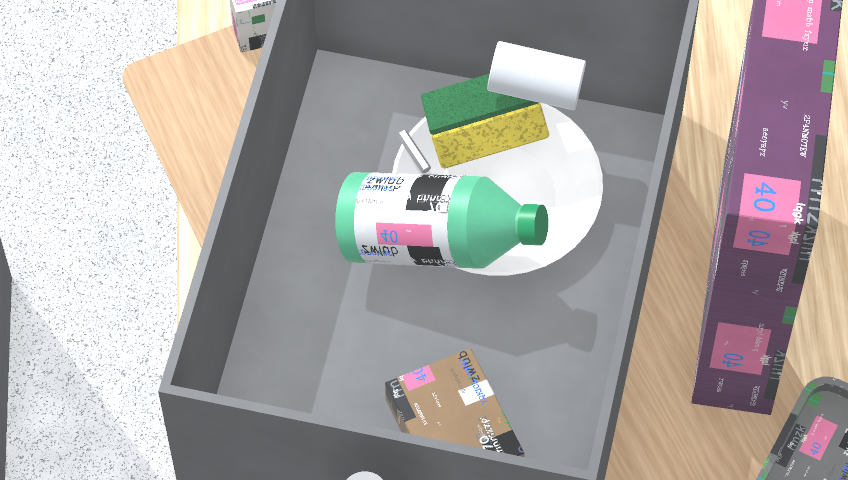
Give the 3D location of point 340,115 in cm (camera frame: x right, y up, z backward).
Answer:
(-6.5, 9.8, -213.7)

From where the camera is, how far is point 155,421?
2.95 metres

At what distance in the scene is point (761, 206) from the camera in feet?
5.81

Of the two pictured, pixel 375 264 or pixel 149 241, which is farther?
pixel 149 241

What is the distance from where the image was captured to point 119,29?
3197 millimetres

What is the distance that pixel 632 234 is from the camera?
6.839ft

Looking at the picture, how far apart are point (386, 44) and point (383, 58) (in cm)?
2.1

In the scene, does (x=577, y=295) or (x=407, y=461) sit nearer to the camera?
(x=407, y=461)

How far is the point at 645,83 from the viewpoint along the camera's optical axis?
2.10 meters

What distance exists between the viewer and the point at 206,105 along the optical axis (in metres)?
2.15

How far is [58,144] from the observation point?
3.12 m

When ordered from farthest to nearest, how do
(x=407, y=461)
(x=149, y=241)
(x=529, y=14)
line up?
(x=149, y=241) > (x=529, y=14) > (x=407, y=461)

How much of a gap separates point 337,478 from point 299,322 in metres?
0.19

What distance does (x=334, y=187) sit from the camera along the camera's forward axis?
2.11 m

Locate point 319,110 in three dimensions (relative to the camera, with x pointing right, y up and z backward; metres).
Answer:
(-0.082, 0.102, -2.140)

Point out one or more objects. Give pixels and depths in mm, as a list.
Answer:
- cylinder (536, 75): 2010 mm
- bottle (432, 220): 1980 mm

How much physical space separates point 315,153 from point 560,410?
11.36 inches

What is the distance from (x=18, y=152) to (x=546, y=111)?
114.9 cm
